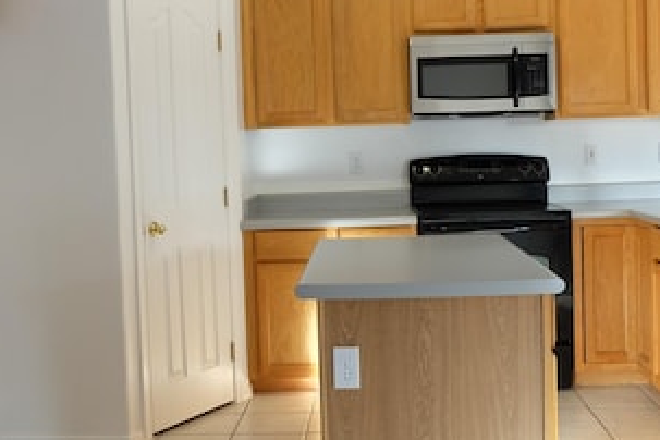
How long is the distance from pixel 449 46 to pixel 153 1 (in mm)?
1629

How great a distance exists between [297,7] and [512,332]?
2.68 meters

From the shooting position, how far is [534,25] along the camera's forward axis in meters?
4.43

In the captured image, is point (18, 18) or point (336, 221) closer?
point (18, 18)

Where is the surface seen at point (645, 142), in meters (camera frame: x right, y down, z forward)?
(1.82, -0.45, 4.79)

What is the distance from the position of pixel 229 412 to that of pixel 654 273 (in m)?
2.14

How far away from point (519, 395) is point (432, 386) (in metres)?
0.23

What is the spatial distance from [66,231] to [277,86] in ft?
4.93

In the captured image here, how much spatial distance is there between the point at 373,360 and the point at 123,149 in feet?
5.58

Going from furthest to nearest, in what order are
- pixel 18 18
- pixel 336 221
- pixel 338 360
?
pixel 336 221
pixel 18 18
pixel 338 360

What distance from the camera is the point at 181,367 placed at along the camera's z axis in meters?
3.80

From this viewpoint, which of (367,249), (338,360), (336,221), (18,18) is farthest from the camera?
(336,221)

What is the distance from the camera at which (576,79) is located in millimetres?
4453

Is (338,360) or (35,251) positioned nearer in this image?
(338,360)

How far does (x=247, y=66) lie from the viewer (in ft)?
14.5

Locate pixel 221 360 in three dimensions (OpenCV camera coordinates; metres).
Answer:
(-0.53, 0.68, 4.04)

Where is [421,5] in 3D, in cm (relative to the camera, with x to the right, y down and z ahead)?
(49, -116, 441)

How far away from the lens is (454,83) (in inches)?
174

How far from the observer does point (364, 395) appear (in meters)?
2.24

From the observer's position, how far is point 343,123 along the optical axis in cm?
448

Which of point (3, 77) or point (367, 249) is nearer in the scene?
point (367, 249)

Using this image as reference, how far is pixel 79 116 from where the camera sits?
11.1 feet

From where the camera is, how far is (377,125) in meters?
4.67
